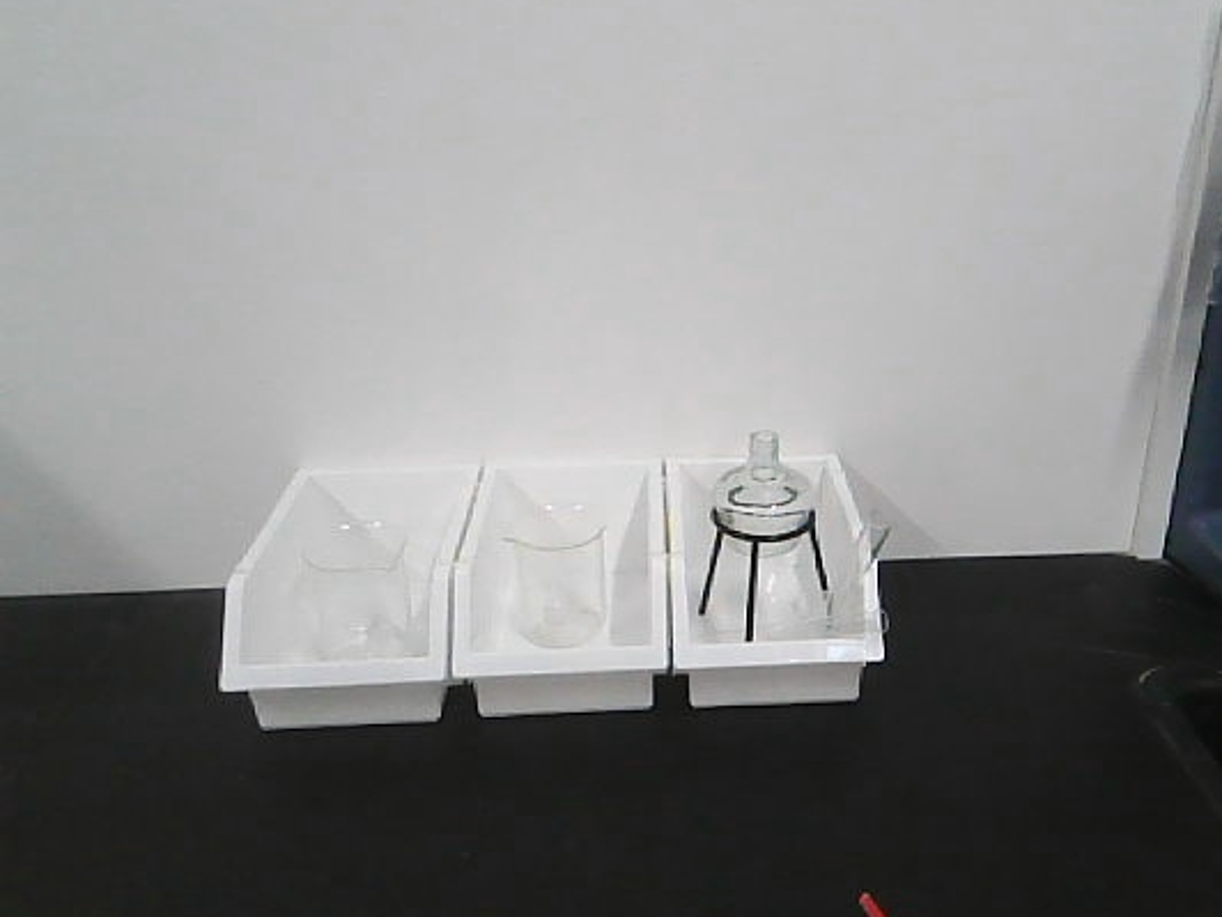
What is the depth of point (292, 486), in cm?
97.9
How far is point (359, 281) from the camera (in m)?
0.922
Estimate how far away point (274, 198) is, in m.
0.896
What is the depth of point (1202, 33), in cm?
89.4
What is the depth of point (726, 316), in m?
0.954
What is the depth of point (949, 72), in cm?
89.2
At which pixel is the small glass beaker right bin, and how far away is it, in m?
(853, 578), 0.839 m
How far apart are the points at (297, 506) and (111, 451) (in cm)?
17.1
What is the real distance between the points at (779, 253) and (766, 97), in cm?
12.4
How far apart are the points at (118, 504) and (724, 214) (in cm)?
58.1
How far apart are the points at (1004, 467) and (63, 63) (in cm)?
82.1
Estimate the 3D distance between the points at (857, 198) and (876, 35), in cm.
12.4
